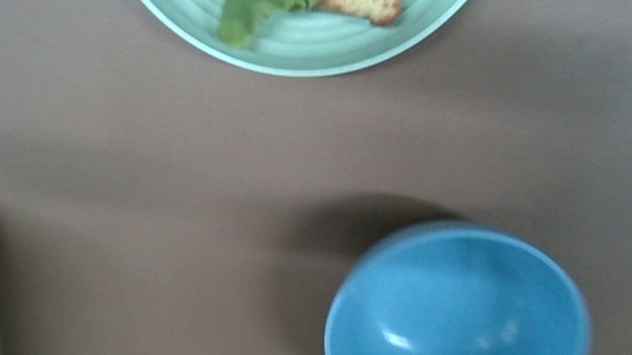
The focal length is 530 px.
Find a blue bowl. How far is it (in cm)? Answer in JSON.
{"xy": [454, 296], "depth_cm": 32.3}
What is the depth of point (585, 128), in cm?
28.3
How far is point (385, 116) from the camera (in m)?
0.288
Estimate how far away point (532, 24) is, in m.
0.266
